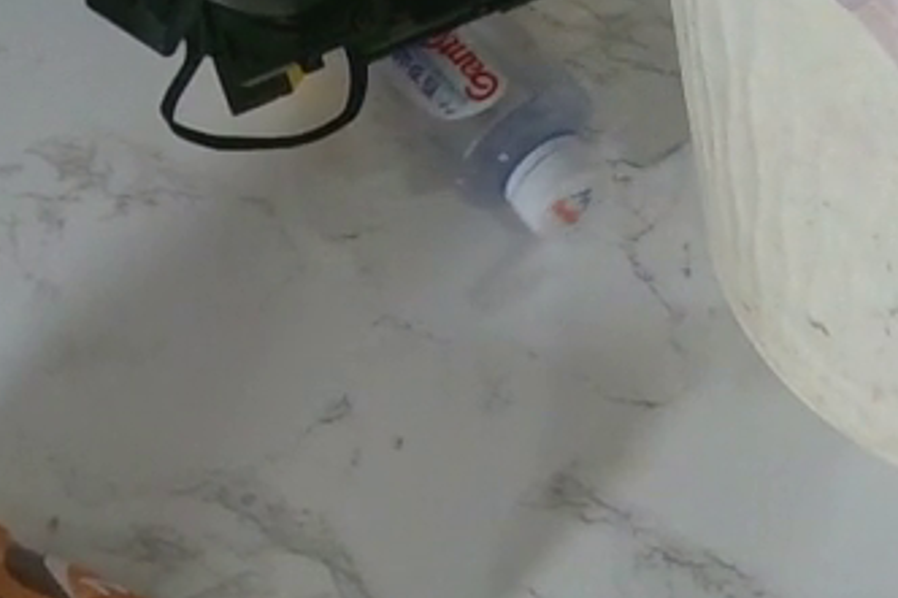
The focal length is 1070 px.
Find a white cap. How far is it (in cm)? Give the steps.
Location: (553, 182)
Edges: (523, 220), (592, 151)
Apparent span = √((592 - 523)² + (220 - 151)²) = 98 px
Actual span ≈ 3.3 cm
Depth = focal length · actual span / apparent span = 1070 · 3.3 / 98 = 36.0 cm
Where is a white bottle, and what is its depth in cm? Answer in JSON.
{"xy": [504, 115], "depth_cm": 36.1}
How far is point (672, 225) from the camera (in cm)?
37.5
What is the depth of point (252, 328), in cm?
40.8
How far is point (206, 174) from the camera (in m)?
0.445
